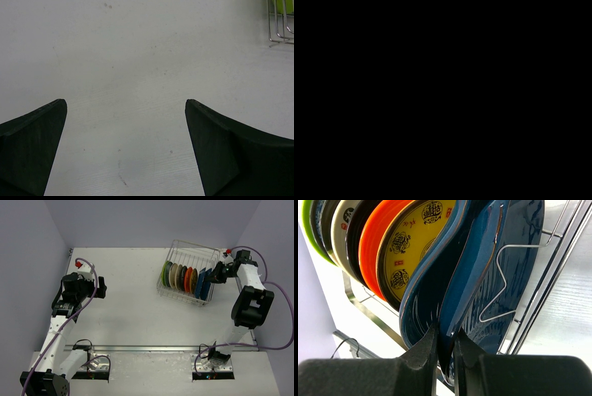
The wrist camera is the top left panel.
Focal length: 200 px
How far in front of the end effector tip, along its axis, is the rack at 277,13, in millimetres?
284 mm.
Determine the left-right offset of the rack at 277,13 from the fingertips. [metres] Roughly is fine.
About 0.31 m to the right.
